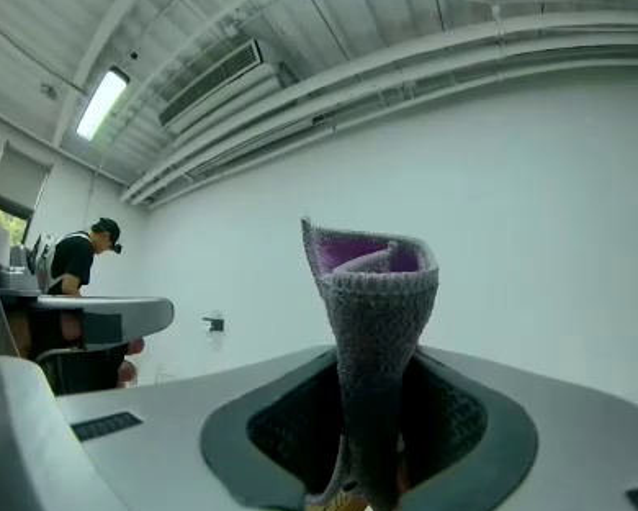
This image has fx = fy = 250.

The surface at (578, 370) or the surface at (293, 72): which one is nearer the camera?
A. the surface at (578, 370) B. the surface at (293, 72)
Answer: A. the surface at (578, 370)
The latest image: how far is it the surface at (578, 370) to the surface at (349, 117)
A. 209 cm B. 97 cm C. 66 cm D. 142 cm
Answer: A. 209 cm
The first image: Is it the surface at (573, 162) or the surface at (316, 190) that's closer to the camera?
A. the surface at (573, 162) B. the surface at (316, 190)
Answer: A. the surface at (573, 162)
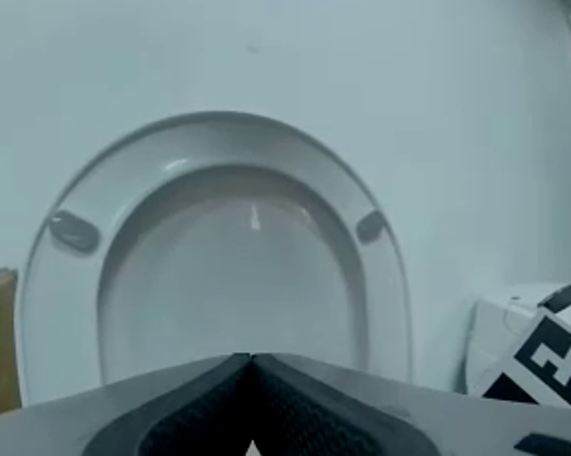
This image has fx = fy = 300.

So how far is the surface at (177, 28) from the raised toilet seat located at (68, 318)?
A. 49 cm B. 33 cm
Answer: A. 49 cm
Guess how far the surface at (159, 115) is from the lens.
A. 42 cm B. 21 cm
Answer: A. 42 cm
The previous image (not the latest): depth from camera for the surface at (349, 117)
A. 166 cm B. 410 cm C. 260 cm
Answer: A. 166 cm
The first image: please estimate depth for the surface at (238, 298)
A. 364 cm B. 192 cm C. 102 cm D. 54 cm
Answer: B. 192 cm
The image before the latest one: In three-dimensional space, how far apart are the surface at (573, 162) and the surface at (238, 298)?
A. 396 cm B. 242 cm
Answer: B. 242 cm
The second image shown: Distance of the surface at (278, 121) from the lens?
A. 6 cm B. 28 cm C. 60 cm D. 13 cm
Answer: B. 28 cm
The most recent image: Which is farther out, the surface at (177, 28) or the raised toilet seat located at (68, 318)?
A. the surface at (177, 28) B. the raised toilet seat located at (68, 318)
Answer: A. the surface at (177, 28)
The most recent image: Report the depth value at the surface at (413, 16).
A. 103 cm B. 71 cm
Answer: B. 71 cm
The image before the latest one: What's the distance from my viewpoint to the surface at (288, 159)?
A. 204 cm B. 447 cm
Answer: A. 204 cm
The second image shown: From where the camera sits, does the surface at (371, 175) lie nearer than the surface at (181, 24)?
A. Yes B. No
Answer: B. No
